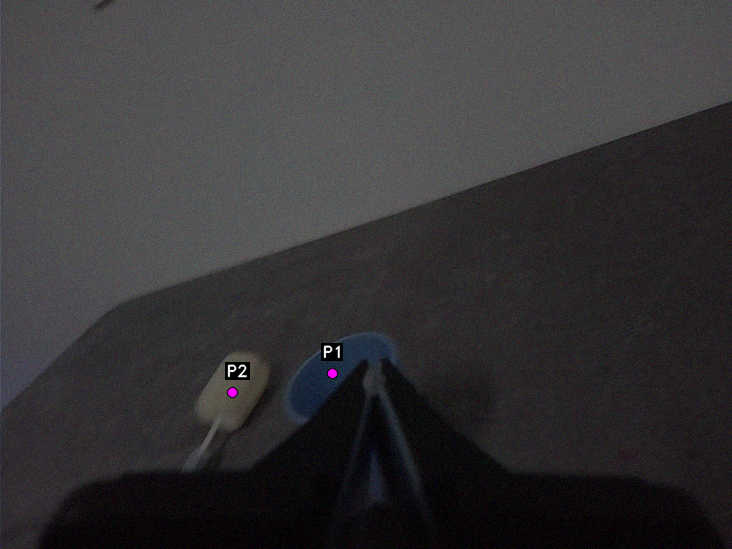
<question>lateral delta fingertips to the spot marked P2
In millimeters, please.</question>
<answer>140 left</answer>
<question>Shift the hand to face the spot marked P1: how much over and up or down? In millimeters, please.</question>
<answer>31 left / 134 down</answer>
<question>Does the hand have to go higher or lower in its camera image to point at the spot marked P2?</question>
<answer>down</answer>
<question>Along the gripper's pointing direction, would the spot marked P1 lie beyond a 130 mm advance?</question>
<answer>yes</answer>
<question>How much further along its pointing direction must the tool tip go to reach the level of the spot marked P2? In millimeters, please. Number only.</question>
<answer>318</answer>
